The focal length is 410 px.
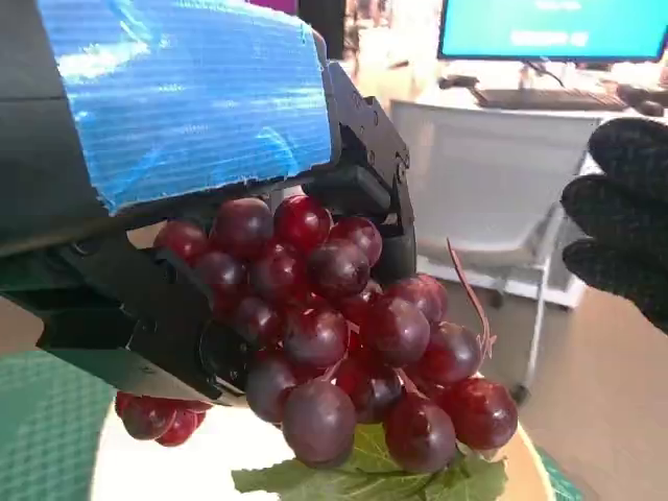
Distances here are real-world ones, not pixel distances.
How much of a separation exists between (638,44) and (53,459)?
159.2 centimetres

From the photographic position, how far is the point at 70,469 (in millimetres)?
270

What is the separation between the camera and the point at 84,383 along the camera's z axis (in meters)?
0.333

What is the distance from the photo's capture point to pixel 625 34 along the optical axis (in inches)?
46.01

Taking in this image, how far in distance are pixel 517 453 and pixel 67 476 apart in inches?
11.25

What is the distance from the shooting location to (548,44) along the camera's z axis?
3.959ft

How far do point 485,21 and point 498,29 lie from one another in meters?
0.046

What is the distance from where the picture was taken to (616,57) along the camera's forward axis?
1206mm

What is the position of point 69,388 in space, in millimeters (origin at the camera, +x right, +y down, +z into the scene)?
(-213, 110, 328)

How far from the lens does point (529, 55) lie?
123.0 cm

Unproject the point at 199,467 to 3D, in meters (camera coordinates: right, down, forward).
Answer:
(-0.087, 0.140, 0.265)

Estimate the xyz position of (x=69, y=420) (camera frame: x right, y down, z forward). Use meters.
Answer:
(-0.196, 0.125, 0.302)

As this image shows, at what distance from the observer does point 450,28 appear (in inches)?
47.53

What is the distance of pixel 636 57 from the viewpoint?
1.199 m

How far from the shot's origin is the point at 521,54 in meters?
1.231
